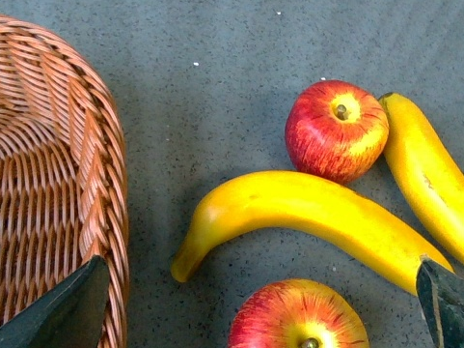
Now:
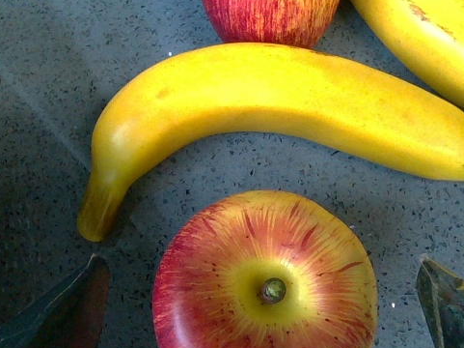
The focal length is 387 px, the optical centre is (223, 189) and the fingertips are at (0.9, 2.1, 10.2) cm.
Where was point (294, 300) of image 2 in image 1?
out of view
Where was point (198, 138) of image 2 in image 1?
[262, 227]
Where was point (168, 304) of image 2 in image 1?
[249, 338]
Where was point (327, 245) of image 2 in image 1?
[347, 326]
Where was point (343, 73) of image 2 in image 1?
[372, 213]
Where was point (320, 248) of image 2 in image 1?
[343, 327]
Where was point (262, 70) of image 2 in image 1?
[320, 197]
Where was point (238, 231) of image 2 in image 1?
[297, 304]
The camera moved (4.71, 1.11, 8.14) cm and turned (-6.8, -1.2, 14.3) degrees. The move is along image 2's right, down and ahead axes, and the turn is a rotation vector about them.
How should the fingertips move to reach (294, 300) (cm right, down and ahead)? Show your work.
Same point in image 1: out of view, so can't triangulate
Depth ≈ 11.1 cm
Right of the camera = (x − centre x) × depth / focal length = (294 − 223) × 11.1 / 387 = 2.0 cm
Down from the camera = (y − centre y) × depth / focal length = (300 − 189) × 11.1 / 387 = 3.2 cm
Offset = (right, down, depth) − fingertips = (2.0, 3.2, 11.1) − (0.9, 2.1, 10.2) = (1.1, 1.1, 0.9) cm
Between the fingers? maybe
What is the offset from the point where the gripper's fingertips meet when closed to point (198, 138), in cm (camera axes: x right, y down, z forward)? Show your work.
Same point in image 1: (262, 227)
Lens distortion: small
Without the rotation = (262, 227) rotated by (6.8, 1.2, -14.3) degrees = (272, 170)
Shift in x = 272 − 198 = 74 px
Pixels from centre = 272 − 223 = 49 px
Depth = (focal length × move right − pixels from centre × move ahead) / shift = (387 × 4.71 − 49 × 8.14) / 74 = (1822.77 − 398.86) / 74 = 1423.91 / 74 = 19.2 cm
Right of the camera = (x − centre x) × depth / focal length = (198 − 223) × 19.2 / 387 = -1.2 cm
Down from the camera = (y − centre y) × depth / focal length = (138 − 189) × 19.2 / 387 = -2.5 cm
Offset = (right, down, depth) − fingertips = (-1.2, -2.5, 19.2) − (0.9, 2.1, 10.2) = (-2.1, -4.6, 9.0) cm
Between the fingers? no
